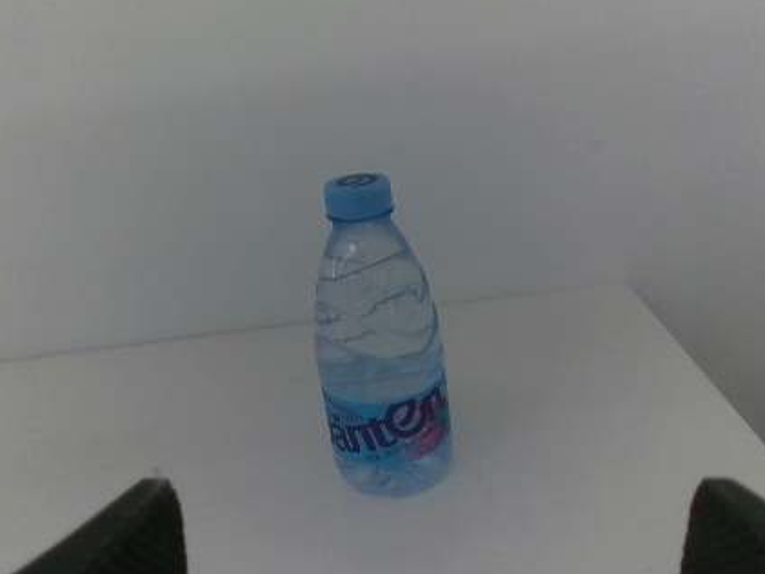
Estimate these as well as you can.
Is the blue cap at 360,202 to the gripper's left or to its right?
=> left
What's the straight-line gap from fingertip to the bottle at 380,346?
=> ~27.8 cm
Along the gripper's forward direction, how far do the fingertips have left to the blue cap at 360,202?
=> ~27.1 cm
